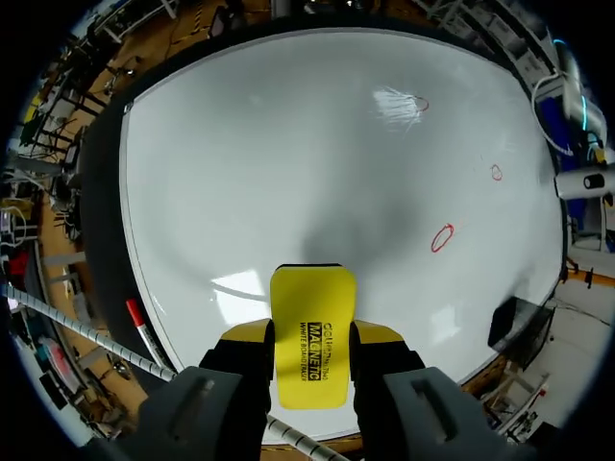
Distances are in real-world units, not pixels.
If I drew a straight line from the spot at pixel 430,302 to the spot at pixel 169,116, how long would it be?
~37.8 centimetres.
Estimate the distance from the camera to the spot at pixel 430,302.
~19.1 centimetres.
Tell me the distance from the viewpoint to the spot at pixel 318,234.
~18.2 centimetres.
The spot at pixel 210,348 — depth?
~18.1 centimetres.
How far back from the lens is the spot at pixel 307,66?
~17.4 centimetres.
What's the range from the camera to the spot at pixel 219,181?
~17.6 centimetres.
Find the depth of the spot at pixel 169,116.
~16.9 centimetres.
